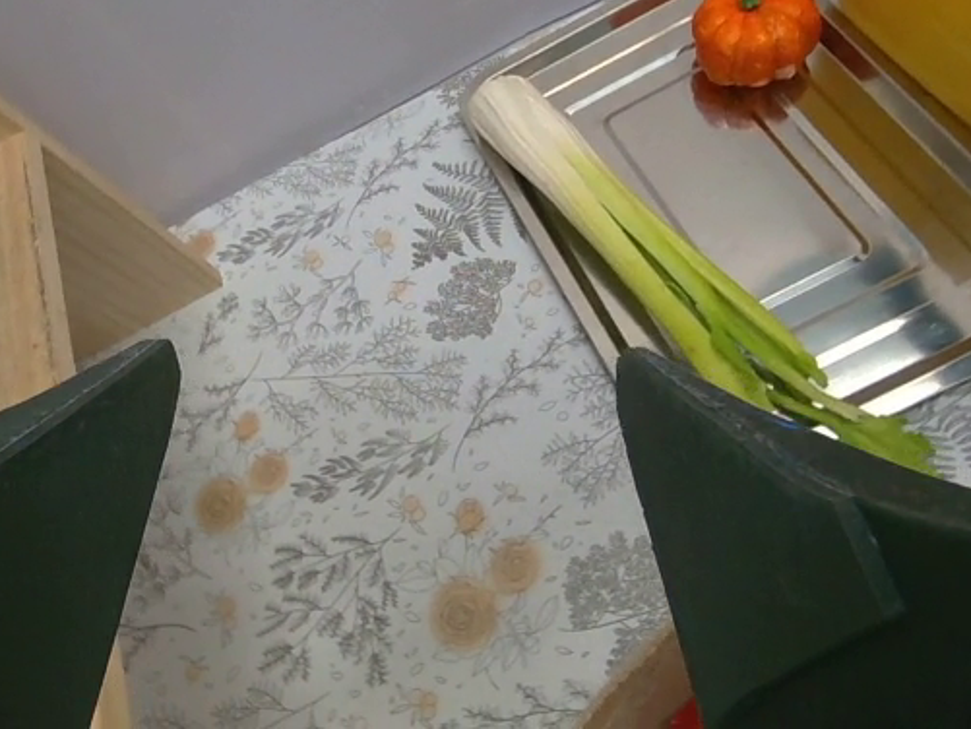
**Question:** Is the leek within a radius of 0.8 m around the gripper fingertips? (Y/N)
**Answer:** Y

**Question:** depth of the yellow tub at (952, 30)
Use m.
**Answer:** 0.418

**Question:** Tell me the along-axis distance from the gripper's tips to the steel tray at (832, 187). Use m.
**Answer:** 0.266

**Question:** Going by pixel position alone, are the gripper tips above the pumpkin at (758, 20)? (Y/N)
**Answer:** N

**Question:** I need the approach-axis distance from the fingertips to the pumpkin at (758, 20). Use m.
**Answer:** 0.355

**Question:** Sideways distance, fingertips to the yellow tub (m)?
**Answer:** right by 0.307

